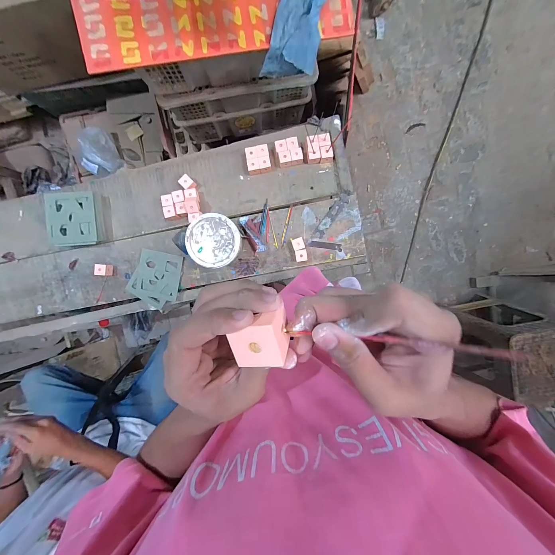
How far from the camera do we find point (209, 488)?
177mm

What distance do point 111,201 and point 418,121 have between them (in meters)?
1.527

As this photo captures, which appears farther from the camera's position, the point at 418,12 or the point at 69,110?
the point at 418,12

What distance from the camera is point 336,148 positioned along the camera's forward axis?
2.240 feet

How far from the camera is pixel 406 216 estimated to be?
133.8 cm

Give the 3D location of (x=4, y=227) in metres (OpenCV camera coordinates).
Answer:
(-0.847, -0.156, 0.737)

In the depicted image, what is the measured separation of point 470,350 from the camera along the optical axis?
1072mm

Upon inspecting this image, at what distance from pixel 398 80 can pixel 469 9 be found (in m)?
0.505

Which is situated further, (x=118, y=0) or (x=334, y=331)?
(x=118, y=0)

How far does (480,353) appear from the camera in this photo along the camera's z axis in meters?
1.027

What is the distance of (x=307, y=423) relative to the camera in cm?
21.3

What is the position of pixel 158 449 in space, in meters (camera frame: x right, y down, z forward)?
(-0.139, 0.202, 0.278)

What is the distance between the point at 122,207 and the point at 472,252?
5.471 feet

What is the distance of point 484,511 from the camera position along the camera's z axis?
140 millimetres

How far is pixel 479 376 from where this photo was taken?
41.49 inches

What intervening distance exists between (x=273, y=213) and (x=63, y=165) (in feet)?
4.646

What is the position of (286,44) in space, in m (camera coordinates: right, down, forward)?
(0.020, -0.534, 0.543)

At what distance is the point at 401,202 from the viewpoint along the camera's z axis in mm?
1336

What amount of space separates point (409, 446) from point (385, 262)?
1.296m

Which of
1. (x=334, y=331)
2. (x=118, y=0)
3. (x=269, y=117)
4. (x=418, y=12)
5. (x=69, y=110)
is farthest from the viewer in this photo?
(x=418, y=12)

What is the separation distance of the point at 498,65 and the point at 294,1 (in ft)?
4.849

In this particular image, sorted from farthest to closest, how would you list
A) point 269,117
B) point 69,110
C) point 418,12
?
1. point 418,12
2. point 69,110
3. point 269,117

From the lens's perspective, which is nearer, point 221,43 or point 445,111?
point 221,43
